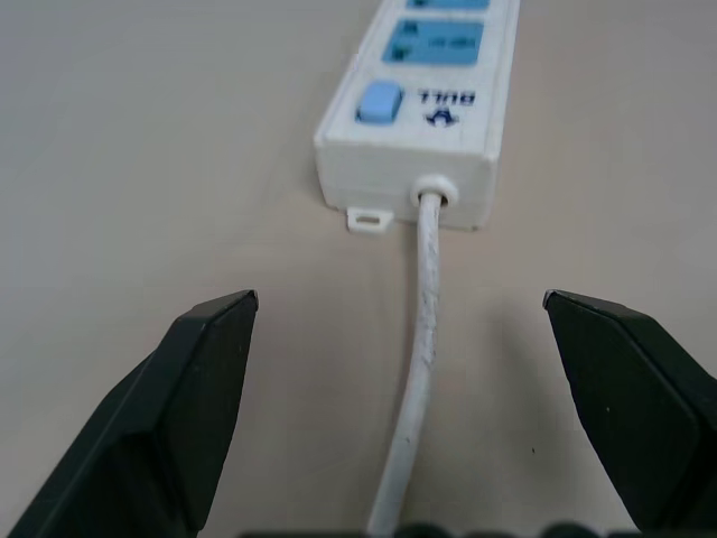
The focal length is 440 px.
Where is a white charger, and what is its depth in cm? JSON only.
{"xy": [411, 126], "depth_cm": 13.1}
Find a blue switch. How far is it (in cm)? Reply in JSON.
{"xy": [379, 105], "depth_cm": 13.4}
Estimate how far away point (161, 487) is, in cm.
6.2
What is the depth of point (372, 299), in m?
0.133
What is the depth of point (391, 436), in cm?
10.6
